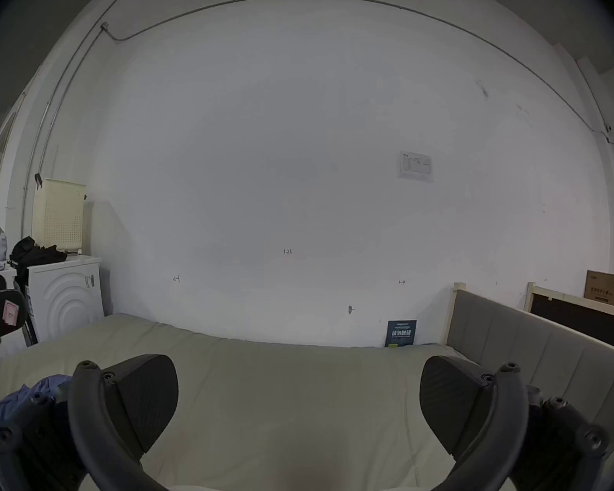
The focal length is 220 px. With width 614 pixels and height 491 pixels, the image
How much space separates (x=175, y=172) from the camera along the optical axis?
1.105m

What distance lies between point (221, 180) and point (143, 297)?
890 millimetres

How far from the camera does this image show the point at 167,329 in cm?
98.5

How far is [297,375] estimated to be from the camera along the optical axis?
753 mm

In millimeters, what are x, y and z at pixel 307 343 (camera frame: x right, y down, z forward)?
(3, 525, 1097)

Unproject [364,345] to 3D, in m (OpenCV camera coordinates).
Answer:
(0.316, 0.545, 1.095)

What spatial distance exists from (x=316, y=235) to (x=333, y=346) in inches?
23.60

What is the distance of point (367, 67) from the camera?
1069 millimetres

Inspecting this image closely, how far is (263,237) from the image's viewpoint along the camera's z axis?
3.610ft

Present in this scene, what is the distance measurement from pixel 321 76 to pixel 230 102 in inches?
22.15

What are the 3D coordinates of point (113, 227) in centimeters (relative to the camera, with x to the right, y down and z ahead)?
(-132.9, -13.8, 112.3)

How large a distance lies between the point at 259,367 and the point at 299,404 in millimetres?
263

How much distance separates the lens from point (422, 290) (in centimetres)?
108.8

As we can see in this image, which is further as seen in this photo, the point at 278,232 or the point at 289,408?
the point at 278,232

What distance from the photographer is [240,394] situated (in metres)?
0.594

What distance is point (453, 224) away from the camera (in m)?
1.079

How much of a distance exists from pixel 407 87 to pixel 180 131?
4.707 ft

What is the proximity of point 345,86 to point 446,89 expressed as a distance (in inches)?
28.63

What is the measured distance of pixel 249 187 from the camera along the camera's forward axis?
43.26 inches

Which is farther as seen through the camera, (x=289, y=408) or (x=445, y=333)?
(x=445, y=333)
